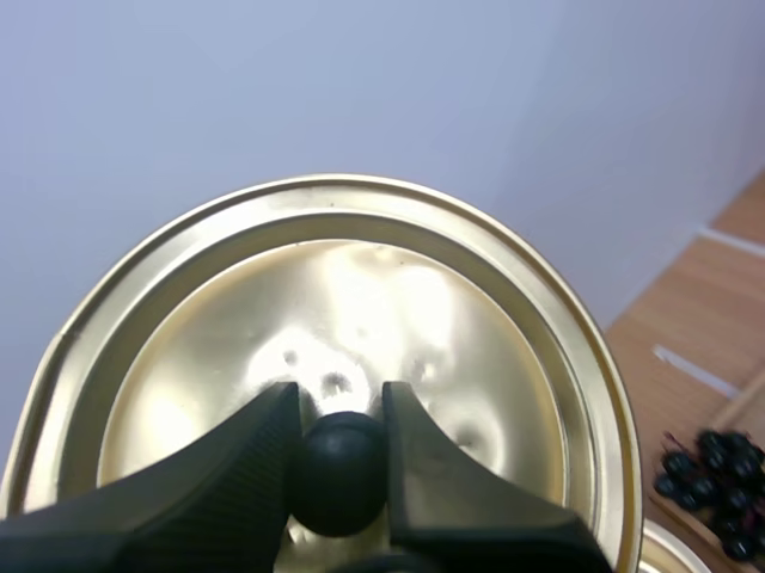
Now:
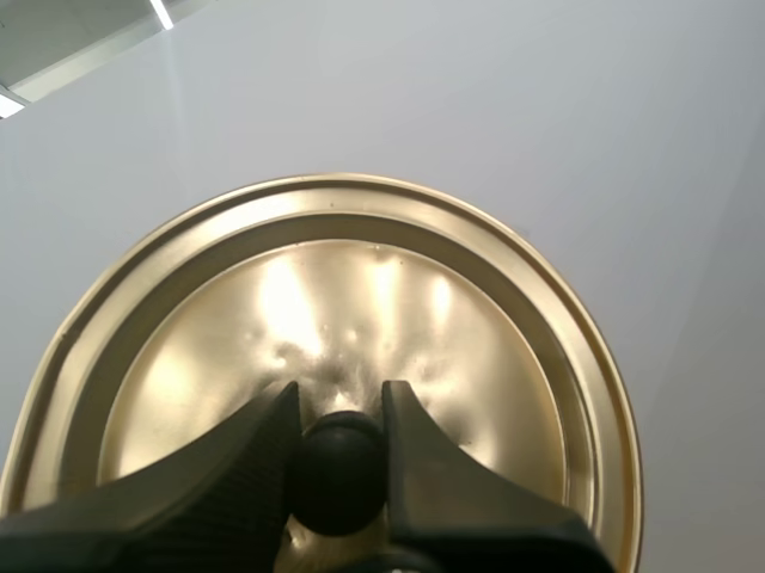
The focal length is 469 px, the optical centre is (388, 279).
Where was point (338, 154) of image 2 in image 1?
out of view
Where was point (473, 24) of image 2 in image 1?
out of view
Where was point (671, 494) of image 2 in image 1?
hidden
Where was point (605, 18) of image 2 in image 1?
out of view
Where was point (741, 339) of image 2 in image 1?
[633, 86]
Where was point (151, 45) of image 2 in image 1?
out of view
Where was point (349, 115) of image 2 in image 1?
out of view
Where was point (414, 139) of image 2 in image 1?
out of view
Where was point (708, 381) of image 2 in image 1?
[594, 140]
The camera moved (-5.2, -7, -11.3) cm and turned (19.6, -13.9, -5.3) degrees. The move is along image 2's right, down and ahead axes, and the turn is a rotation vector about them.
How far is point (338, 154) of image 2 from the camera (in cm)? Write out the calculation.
Match in image 1: out of view, so can't triangulate
Depth ≈ 41.3 cm
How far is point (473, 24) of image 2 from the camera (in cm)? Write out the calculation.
Match in image 1: out of view, so can't triangulate
Depth ≈ 43.6 cm
